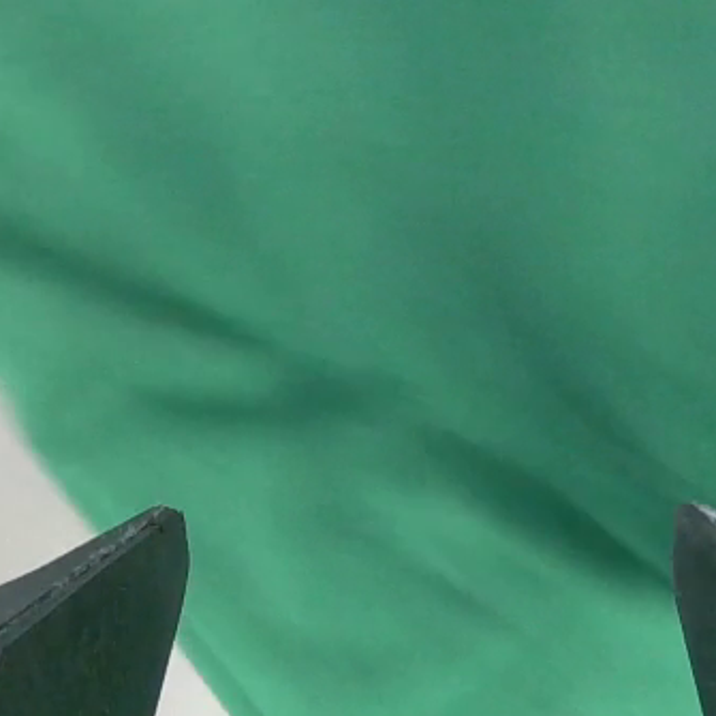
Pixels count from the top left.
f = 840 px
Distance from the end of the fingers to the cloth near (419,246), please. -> approx. 5.8 centimetres
